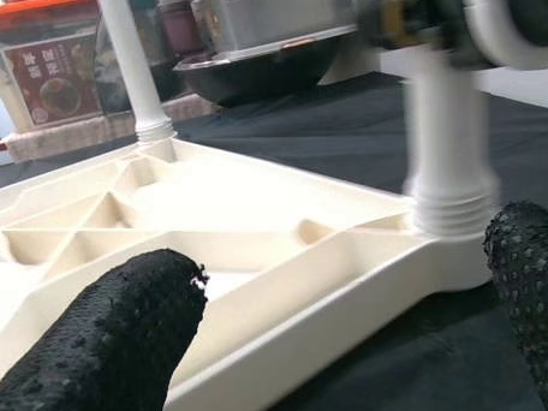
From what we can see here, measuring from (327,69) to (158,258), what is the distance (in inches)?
34.39

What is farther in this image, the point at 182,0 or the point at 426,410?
the point at 182,0

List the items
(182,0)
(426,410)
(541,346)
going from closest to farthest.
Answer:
(541,346)
(426,410)
(182,0)

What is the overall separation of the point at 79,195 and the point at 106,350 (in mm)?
518

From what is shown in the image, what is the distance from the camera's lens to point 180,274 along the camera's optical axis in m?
0.093

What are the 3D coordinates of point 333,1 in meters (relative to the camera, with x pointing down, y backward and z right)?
(-0.357, -0.860, 0.106)

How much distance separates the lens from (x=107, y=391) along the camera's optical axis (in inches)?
2.56

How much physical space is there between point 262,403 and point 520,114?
1.481ft

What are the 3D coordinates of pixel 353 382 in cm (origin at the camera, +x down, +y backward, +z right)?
(7.8, -21.0, 3.5)

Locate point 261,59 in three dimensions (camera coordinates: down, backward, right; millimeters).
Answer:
(-253, -859, -20)

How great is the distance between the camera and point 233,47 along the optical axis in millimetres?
869

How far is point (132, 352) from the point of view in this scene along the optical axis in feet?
0.237

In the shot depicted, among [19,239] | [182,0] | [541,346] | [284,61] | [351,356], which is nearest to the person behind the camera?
[541,346]

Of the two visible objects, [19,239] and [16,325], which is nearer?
[16,325]

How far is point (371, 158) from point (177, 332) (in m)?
0.403

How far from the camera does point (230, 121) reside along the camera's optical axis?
758 millimetres

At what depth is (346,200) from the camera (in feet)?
1.069

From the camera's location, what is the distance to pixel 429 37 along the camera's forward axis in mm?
204

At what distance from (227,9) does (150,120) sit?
1.077ft

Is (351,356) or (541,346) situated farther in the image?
(351,356)

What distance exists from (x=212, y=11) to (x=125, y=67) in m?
0.368

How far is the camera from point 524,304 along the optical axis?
79 millimetres

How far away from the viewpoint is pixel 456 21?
19.2cm
